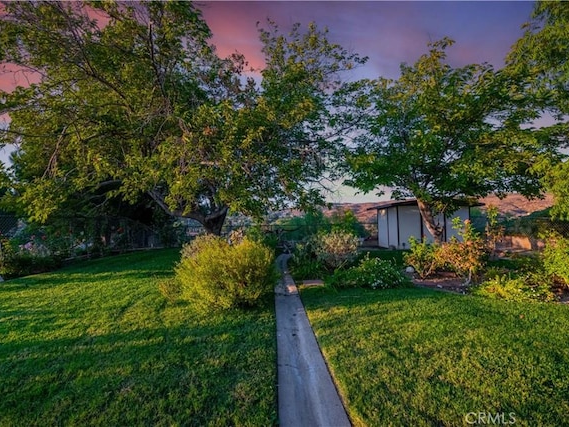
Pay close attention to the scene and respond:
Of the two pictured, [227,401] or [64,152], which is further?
[64,152]

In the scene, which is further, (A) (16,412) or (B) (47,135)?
(B) (47,135)

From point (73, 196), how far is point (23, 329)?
8.54 metres

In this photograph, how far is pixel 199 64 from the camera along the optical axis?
27.7 ft

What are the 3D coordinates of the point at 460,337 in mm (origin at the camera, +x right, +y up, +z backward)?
(2119, -1496, -3639)

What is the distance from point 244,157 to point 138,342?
515cm

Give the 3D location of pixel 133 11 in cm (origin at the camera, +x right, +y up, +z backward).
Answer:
(-338, 451, -655)

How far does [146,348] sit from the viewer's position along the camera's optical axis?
342 centimetres

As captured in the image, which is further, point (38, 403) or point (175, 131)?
point (175, 131)

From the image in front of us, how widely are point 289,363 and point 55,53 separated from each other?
27.6 ft

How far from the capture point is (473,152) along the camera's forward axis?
9.42 metres

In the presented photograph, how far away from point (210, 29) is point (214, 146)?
317 cm

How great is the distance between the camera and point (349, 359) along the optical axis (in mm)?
3199

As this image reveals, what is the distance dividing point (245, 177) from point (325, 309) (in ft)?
13.6

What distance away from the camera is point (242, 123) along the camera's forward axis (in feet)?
24.6

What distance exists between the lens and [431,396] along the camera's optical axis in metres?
2.52

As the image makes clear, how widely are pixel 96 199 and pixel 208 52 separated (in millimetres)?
8975

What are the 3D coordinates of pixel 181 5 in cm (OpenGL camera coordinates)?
(-222, 447, -632)

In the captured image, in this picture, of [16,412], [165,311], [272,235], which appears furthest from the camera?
[272,235]

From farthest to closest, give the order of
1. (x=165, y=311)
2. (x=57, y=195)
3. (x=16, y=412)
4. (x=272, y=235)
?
1. (x=272, y=235)
2. (x=57, y=195)
3. (x=165, y=311)
4. (x=16, y=412)

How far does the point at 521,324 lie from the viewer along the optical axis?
13.3 feet

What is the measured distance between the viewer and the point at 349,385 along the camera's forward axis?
8.92 feet

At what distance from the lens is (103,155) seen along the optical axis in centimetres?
843
